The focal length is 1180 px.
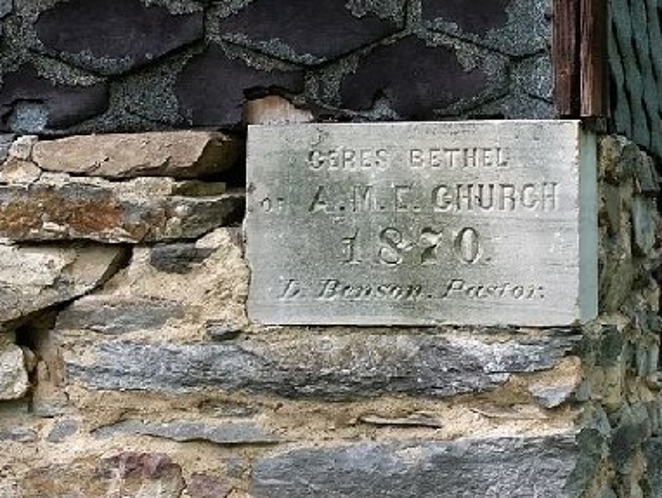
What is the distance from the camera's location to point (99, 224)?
2.40 m

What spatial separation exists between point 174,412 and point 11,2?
0.90 metres

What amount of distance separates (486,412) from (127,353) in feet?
2.37

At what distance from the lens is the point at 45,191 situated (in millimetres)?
2415

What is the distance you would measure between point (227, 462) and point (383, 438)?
317mm

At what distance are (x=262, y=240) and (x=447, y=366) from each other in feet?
1.46

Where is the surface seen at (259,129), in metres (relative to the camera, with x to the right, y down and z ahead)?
(-0.14, -0.24, 2.35)

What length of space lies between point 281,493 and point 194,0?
1.00m

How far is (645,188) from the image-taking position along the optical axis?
2875 millimetres

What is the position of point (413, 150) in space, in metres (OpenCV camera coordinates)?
(0.16, -0.19, 2.26)

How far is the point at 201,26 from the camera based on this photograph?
2389 mm

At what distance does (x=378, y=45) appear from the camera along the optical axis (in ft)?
7.56

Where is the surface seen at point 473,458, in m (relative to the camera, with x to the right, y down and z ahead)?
(0.27, 0.40, 2.22)

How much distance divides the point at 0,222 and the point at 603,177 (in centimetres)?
123

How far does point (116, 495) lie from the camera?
2.38m

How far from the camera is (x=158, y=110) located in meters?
2.40

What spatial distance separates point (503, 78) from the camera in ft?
7.32

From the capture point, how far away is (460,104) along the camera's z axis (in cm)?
225
